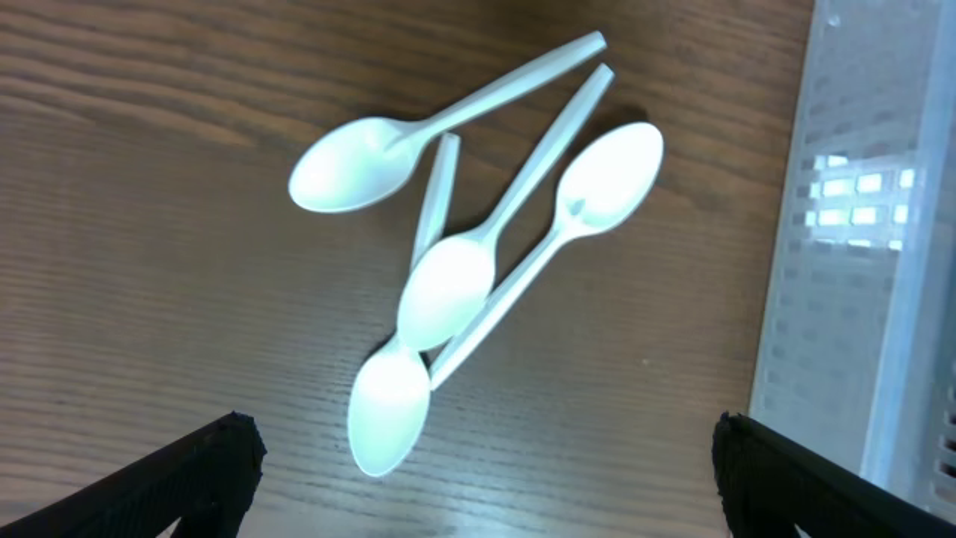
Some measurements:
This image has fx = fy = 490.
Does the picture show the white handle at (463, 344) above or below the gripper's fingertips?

above

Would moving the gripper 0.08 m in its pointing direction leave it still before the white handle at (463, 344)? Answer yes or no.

yes

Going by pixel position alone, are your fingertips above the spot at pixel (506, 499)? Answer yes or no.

yes

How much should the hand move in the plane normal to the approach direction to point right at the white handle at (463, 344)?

left 0.008 m and down 0.067 m

